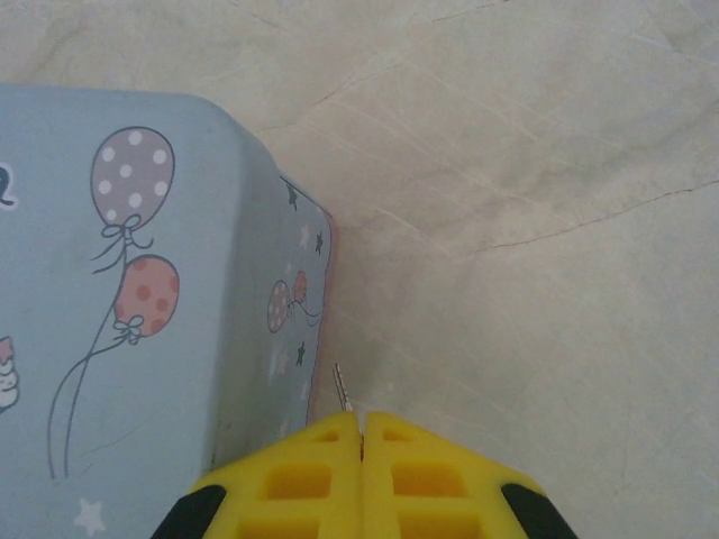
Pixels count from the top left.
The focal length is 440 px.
Which one is more distant from the lens: point 449,160 or point 266,377? Checking point 449,160 against point 266,377, the farther from the camera turns out to be point 449,160.
Which would the camera see as farther away: point 61,375 or point 608,400? Of point 61,375 and point 608,400, the camera is farther from point 608,400.
Where along the depth axis is point 649,240, counting from the camera? The picture puts point 649,240 at a depth of 12.6 cm.
Tell me the distance from the viewpoint to point 674,400. Along the camera's viewing axis, point 674,400 is 12.3 cm out.
Estimate, in the real 3D scene, the distance from point 674,400 to point 389,66. As the crow flies, point 674,400 to point 389,66 is 13.1 cm.
the depth at point 389,66? Relative to the camera, point 389,66 sits at a depth of 14.3 cm.
If I drew a straight line from point 61,375 to point 266,377, how long would it be? The 3D distance between point 61,375 and point 266,377 comes to 3.8 cm.
How far from point 649,240 is point 449,160? The straight-line distance between point 449,160 and point 649,240 is 6.2 cm.
